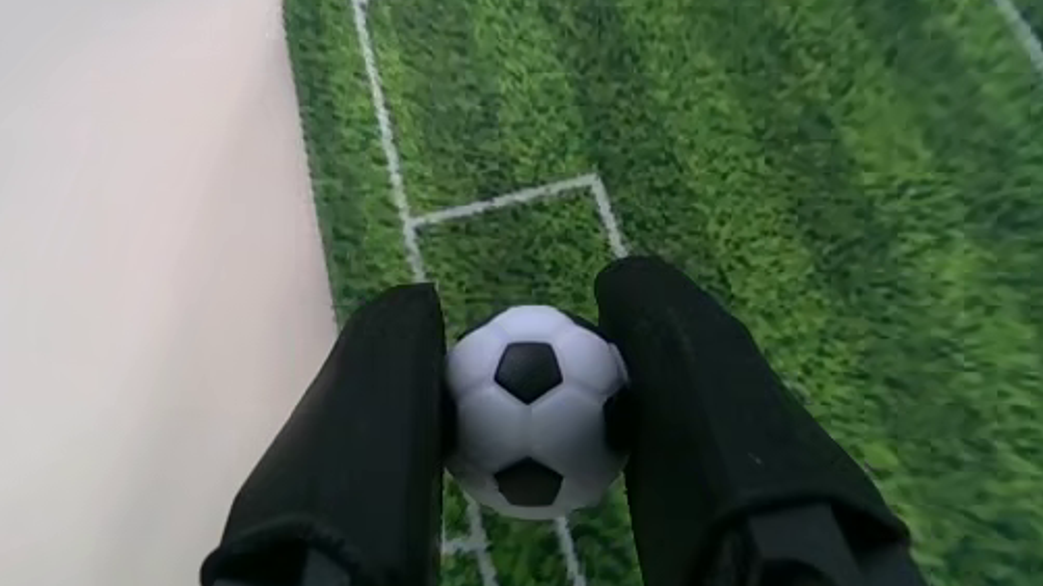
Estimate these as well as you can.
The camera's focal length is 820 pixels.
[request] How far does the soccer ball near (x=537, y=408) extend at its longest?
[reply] Best guess, 2.2 centimeters.
